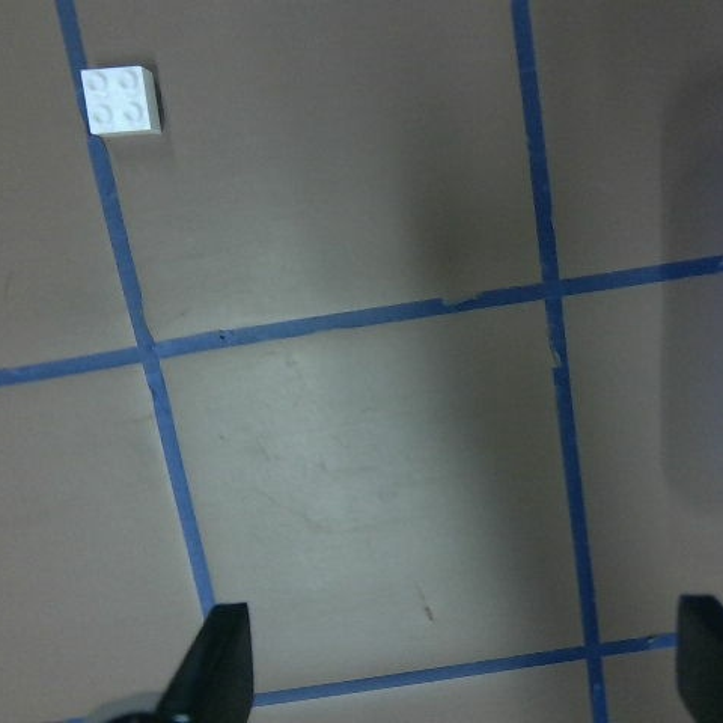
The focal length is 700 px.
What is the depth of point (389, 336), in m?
0.41
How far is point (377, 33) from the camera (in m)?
0.38
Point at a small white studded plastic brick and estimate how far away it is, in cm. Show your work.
Position in the image: (121, 94)
Endpoints: (86, 103), (155, 99)
Apparent size = sqrt((155 - 86)^2 + (103 - 99)^2) = 69 px
Real size ≈ 3.5 cm
Distance from the camera = focal length * real size / apparent size = 700 * 3.5 / 69 = 35.5 cm
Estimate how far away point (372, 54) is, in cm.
38.1
